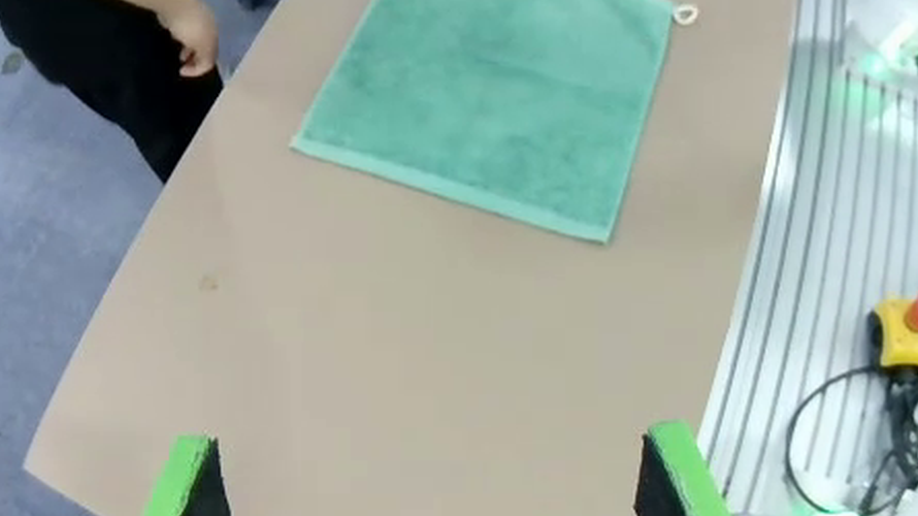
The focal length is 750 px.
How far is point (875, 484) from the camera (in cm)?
69.4
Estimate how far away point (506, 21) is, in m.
0.840
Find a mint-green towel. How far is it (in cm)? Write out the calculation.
Position in the image: (489, 83)
Edges: (354, 34), (642, 122)
Size in pixels = sqrt((642 - 354)^2 + (122 - 34)^2) = 301 px
Actual size: about 34.0 cm
Distance from the camera = focal length * actual size / size in pixels = 750 * 34.0 / 301 = 84.7 cm
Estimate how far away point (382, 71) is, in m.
0.819
